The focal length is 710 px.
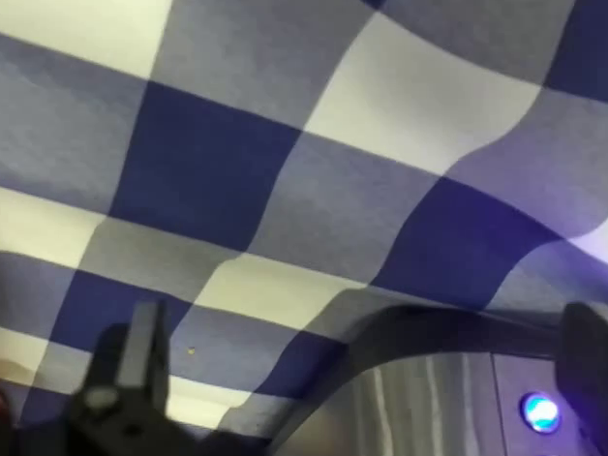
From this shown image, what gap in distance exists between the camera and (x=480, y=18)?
0.513ft

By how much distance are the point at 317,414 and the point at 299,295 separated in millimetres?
42

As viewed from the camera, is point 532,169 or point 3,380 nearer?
point 532,169

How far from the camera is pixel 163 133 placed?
6.92 inches

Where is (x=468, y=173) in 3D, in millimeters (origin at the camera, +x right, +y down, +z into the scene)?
(41, -14, 187)

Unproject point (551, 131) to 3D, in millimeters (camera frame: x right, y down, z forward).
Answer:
(58, -23, 178)

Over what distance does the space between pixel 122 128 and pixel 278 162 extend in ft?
0.133

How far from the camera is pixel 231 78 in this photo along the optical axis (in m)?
0.165

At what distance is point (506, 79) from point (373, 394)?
9.6cm

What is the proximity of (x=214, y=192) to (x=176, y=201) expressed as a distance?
0.45 inches

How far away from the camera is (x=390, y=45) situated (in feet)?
0.525

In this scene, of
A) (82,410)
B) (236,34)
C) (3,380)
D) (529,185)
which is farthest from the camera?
(3,380)

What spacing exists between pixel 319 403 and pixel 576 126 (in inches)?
4.65

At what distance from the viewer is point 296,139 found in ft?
0.584

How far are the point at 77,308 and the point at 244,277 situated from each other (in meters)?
0.060

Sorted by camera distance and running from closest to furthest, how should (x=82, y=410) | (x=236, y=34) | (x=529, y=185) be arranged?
(x=82, y=410), (x=236, y=34), (x=529, y=185)

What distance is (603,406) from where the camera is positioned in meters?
0.148

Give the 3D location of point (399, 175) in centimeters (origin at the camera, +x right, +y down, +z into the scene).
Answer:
(2.4, -1.3, 18.7)

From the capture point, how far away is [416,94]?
170mm

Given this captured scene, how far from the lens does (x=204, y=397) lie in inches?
10.80

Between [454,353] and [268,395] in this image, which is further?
[268,395]

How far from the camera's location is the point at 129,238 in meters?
0.205

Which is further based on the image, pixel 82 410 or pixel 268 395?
pixel 268 395
